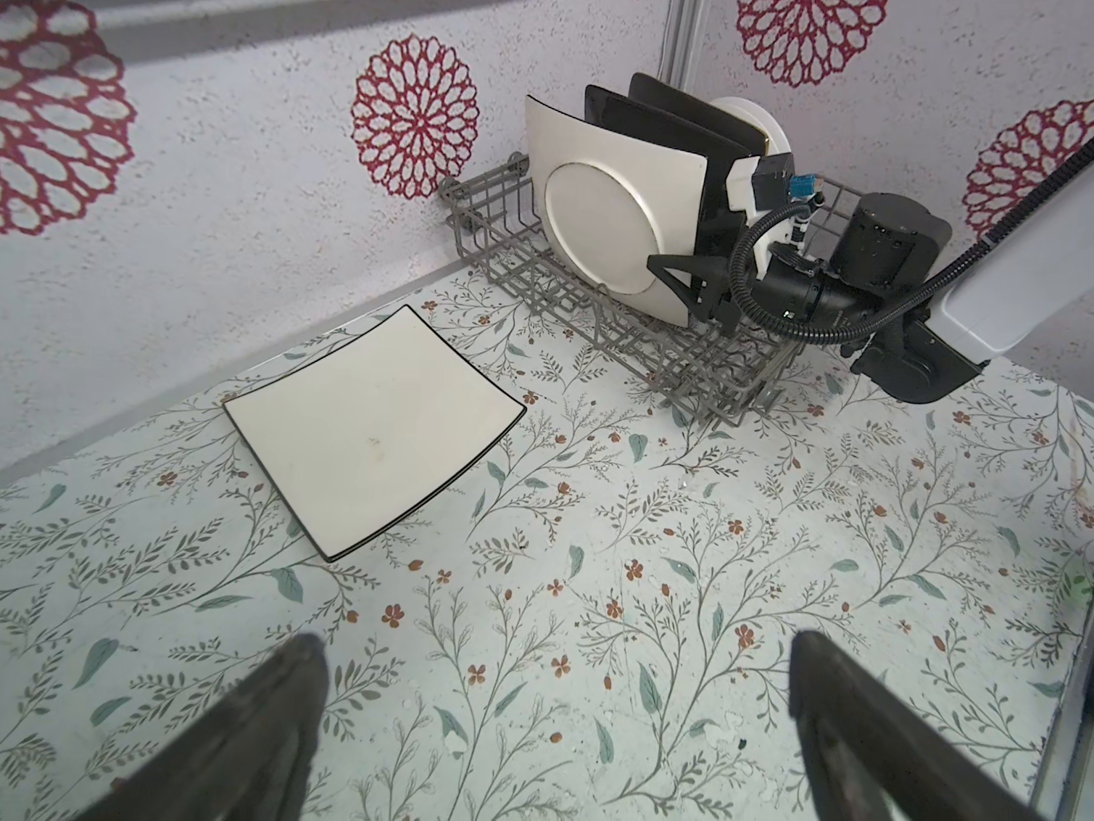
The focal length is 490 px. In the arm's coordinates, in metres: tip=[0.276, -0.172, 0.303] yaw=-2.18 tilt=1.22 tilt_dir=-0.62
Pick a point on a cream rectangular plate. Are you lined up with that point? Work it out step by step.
Cream rectangular plate: at (375, 423)
Spot straight below the gripper: (547, 808)
Offset right in the image: about -0.175 m
Offset up in the image: about 0.280 m
Image right, in the arm's axes = (cos(yaw), sin(yaw)) = (cos(-2.18), sin(-2.18)) = (-0.572, -0.820)
Image up, in the arm's axes = (-sin(yaw), cos(yaw)) = (0.820, -0.572)
Move = offset right * image right + offset up * image up = -0.175 * (-0.572, -0.820) + 0.280 * (0.820, -0.572) = (0.330, -0.017) m
Goal = tip + move = (0.276, -0.172) + (0.330, -0.017) = (0.606, -0.189) m
Length of the move = sqrt(0.330^2 + (-0.017)^2) = 0.330 m
Lined up (within 0.02 m)? 0.330 >= 0.02, so no
